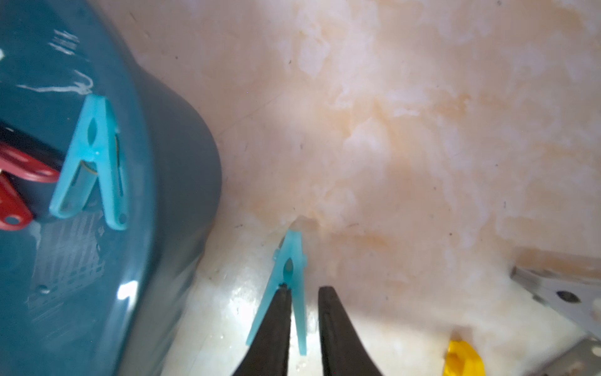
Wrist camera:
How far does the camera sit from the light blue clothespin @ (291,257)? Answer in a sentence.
The light blue clothespin @ (291,257) is at a depth of 102 millimeters.
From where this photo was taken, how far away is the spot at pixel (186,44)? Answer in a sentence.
The spot at pixel (186,44) lies at roughly 104 millimeters from the camera.
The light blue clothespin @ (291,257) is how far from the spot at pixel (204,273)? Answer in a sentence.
The actual distance between the spot at pixel (204,273) and the light blue clothespin @ (291,257) is close to 47 millimeters.
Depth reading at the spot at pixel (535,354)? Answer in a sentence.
The z-distance from the camera to the spot at pixel (535,354) is 110 millimeters.
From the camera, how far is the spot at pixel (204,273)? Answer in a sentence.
The spot at pixel (204,273) lies at roughly 110 millimeters from the camera.
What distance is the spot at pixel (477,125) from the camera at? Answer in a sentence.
The camera sees the spot at pixel (477,125) at a depth of 105 millimeters.
